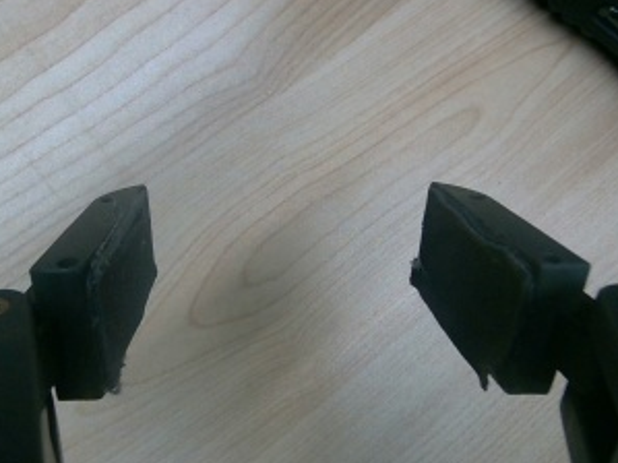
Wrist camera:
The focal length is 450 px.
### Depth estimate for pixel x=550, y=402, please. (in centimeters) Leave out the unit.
16.3

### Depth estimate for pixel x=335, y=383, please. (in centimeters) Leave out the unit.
15.0

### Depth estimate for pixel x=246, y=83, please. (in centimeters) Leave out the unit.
15.7

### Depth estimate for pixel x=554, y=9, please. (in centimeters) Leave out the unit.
17.5

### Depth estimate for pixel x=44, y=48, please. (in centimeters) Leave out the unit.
14.6

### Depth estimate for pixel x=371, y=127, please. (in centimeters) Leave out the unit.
16.3

